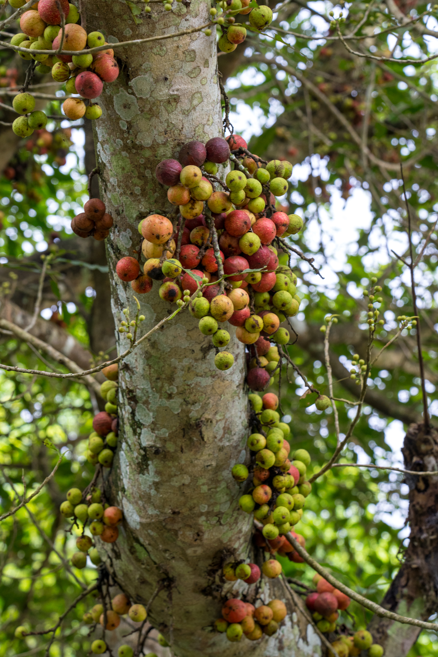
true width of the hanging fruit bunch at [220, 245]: 23.6 centimetres.
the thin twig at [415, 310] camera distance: 114.1 centimetres.
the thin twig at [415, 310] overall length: 44.2 centimetres.
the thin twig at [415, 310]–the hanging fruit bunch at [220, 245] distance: 38.4 centimetres.
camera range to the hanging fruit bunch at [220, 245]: 92.5 centimetres.
